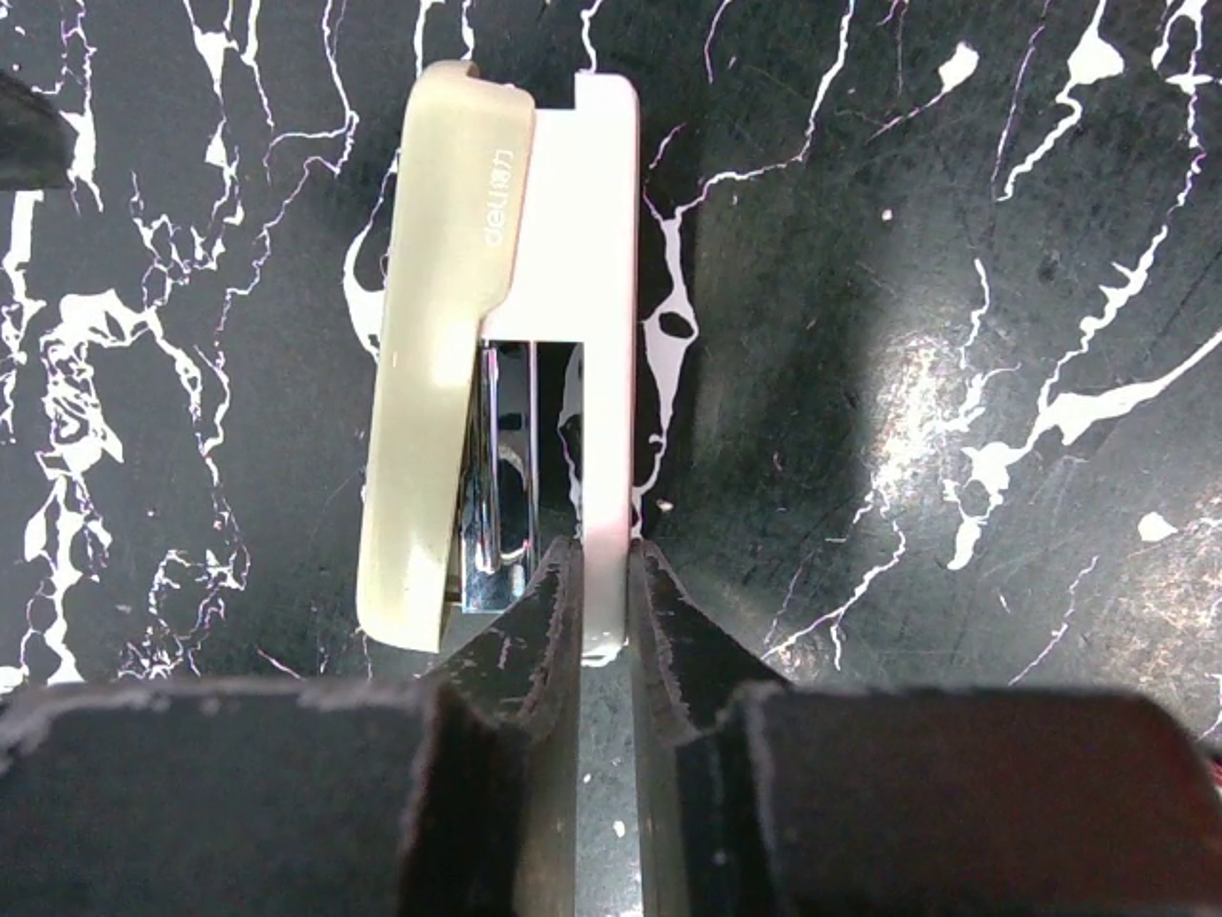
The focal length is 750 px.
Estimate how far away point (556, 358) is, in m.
0.141
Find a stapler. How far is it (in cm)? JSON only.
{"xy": [516, 199], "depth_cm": 11.9}
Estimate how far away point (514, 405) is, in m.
0.137
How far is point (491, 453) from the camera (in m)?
0.136
